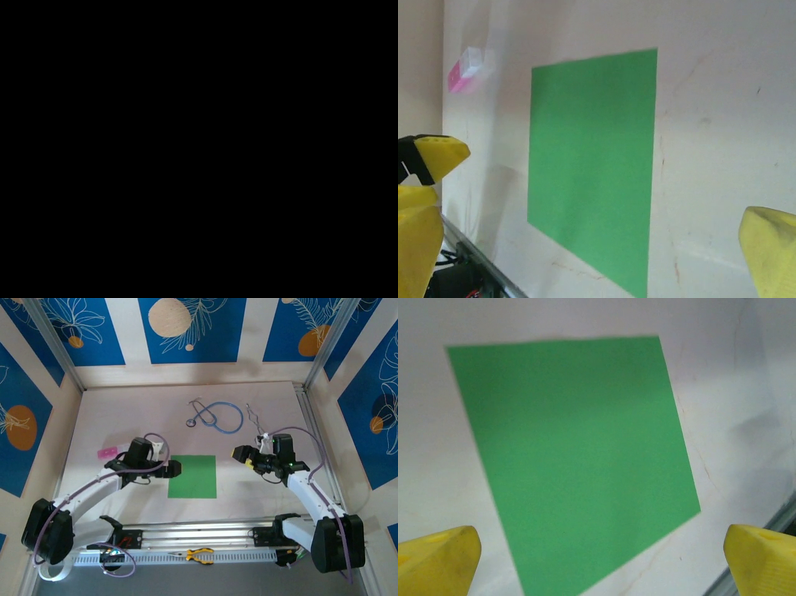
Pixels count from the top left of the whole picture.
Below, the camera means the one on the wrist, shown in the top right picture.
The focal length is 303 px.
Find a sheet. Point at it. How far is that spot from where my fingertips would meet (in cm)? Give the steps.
Where the fingertips would meet: at (591, 221), depth ≈ 9.4 cm
Sheet: at (592, 167), depth ≈ 28.2 cm
Ahead = object depth − fingertip depth = 28.2 − 9.4 = 18.8 cm
Right of the fingertips ≈ 0.4 cm
Down from the fingertips ≈ 1.7 cm
Distance = √(ahead² + right² + down²) = √(18.8² + 0.4² + 1.7²) = 18.9 cm
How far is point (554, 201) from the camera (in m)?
0.33
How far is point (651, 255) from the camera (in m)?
0.23
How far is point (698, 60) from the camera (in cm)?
19.8
